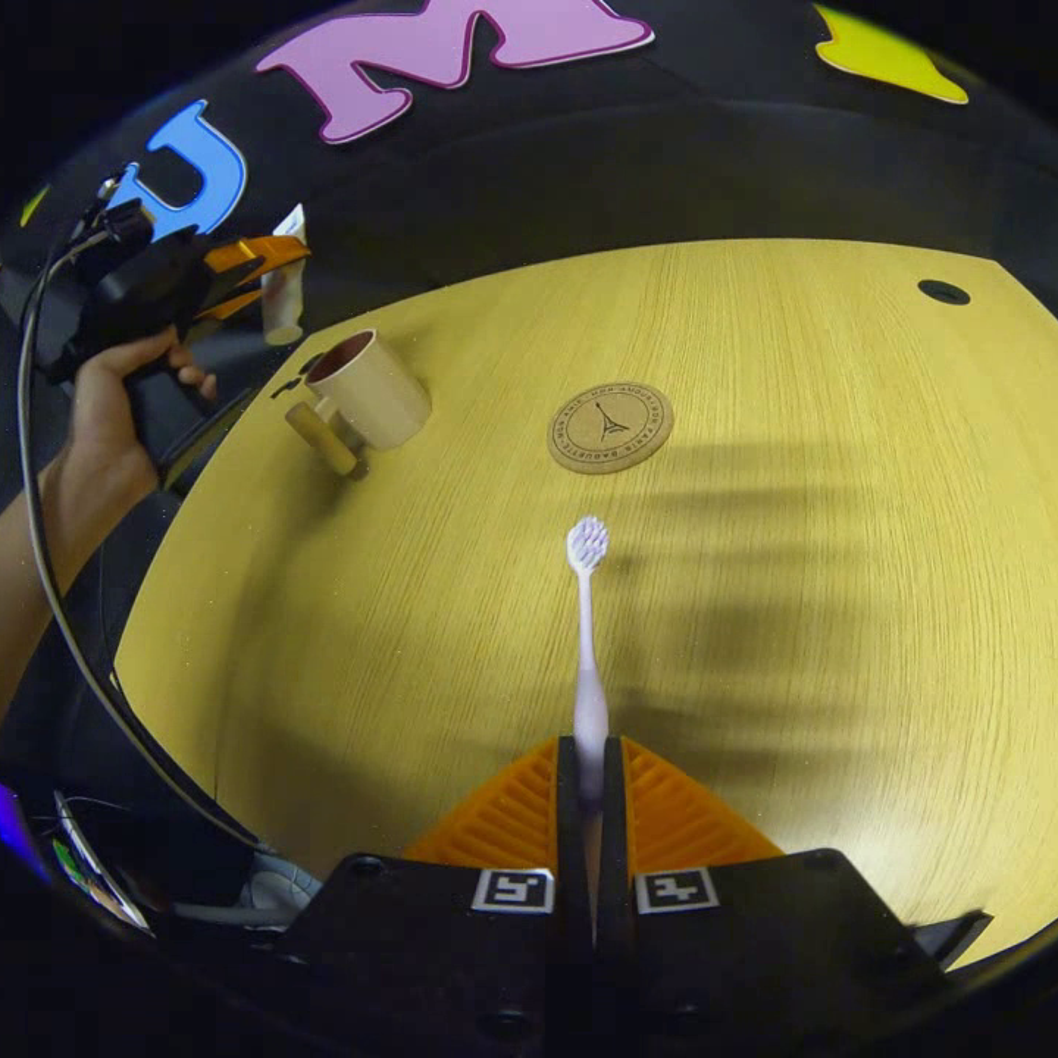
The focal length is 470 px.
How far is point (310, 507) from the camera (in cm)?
39.0
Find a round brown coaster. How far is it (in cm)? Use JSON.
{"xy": [610, 428], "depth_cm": 31.5}
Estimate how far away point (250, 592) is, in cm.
36.2
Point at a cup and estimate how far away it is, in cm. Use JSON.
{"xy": [375, 401], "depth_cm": 34.5}
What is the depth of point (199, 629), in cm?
36.6
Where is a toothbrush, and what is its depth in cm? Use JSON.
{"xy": [591, 534], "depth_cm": 21.9}
